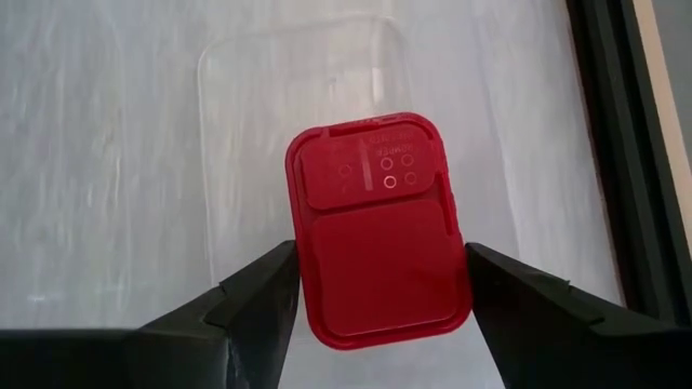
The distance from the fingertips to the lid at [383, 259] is 0.013 m.
